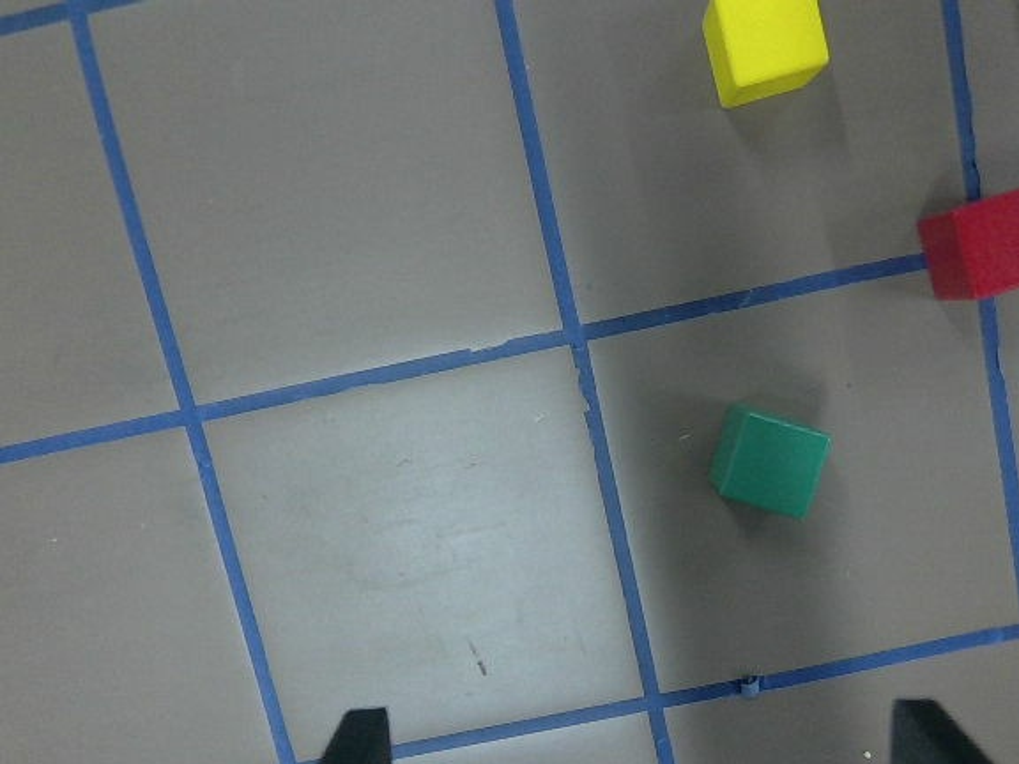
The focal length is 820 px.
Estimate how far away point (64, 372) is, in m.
0.494
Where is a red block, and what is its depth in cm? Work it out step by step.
Pixel: (993, 246)
Opposite edges: (978, 202), (1004, 291)
Size in the image = sqrt((1004 - 978)^2 + (291 - 202)^2) = 93 px
Real size ≈ 4.8 cm
Distance = focal length * real size / size in the image = 820 * 4.8 / 93 = 42.3 cm
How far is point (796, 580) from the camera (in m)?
0.508
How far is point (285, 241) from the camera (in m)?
0.480
